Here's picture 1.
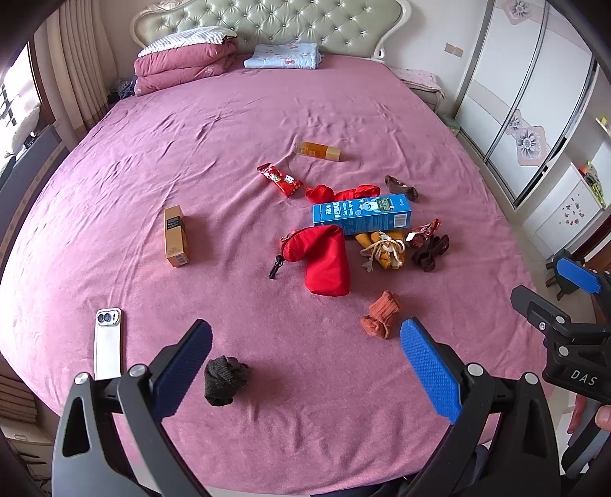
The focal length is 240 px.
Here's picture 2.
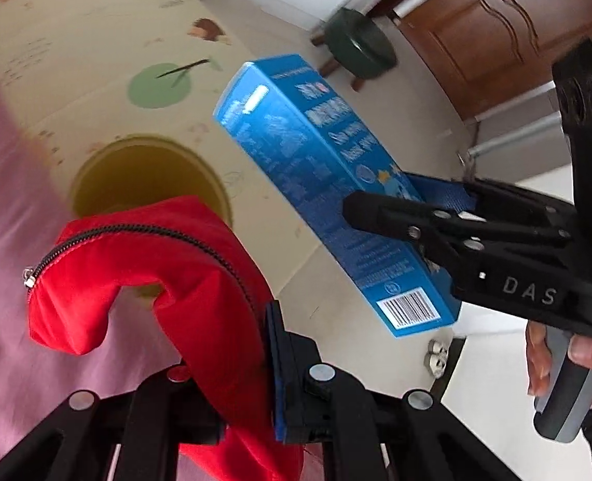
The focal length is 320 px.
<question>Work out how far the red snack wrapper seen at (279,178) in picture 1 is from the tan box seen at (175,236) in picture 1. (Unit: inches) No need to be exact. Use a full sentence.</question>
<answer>Taking depth into account, the red snack wrapper seen at (279,178) in picture 1 and the tan box seen at (175,236) in picture 1 are 10 inches apart.</answer>
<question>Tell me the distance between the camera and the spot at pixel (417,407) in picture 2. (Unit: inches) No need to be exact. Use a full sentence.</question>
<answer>Seen from the camera, the spot at pixel (417,407) in picture 2 lies at a depth of 3 inches.</answer>
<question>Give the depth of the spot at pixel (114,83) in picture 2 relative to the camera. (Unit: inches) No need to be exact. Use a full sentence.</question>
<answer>From the lens, the spot at pixel (114,83) in picture 2 is about 28 inches away.</answer>
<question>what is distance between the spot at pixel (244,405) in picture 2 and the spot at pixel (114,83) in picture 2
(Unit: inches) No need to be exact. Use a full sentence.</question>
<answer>The spot at pixel (244,405) in picture 2 and the spot at pixel (114,83) in picture 2 are 36 inches apart.</answer>
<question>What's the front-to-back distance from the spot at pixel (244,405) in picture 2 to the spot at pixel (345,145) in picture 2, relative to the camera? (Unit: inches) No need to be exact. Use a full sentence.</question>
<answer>The extra depth of the spot at pixel (345,145) in picture 2 over the spot at pixel (244,405) in picture 2 is 3 inches.</answer>
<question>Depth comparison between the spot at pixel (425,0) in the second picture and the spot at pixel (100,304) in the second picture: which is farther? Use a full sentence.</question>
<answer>Comparing the spot at pixel (100,304) in the second picture and the spot at pixel (425,0) in the second picture, the more distant object is the spot at pixel (425,0) in the second picture.</answer>
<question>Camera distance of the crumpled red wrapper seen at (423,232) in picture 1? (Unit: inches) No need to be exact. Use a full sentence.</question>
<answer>Seen from the camera, the crumpled red wrapper seen at (423,232) in picture 1 lies at a depth of 16 inches.</answer>
